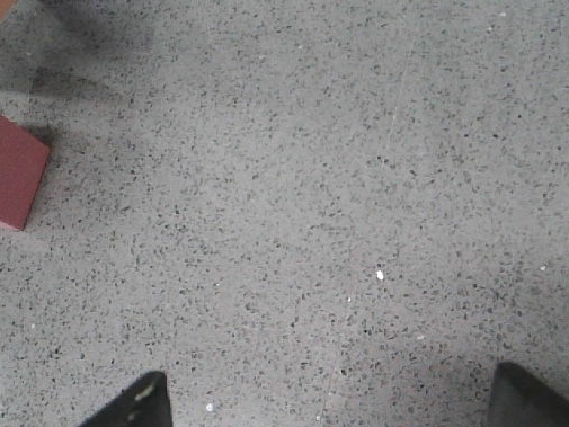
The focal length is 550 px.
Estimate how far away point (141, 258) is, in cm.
33.6
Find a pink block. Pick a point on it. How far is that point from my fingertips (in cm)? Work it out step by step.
Where the fingertips would meet: at (343, 409), depth: about 11.7 cm
Pink block: at (8, 157), depth: about 33.9 cm
Forward = object depth - fingertip depth = 33.9 - 11.7 = 22.2 cm
Right of the fingertips: about -19.7 cm
Down from the fingertips: about -9.3 cm
Total distance = sqrt(forward^2 + right^2 + down^2) = sqrt(22.2^2 + (-19.7)^2 + (-9.3)^2) = 31.1 cm
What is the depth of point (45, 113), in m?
0.383
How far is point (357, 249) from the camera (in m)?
0.310
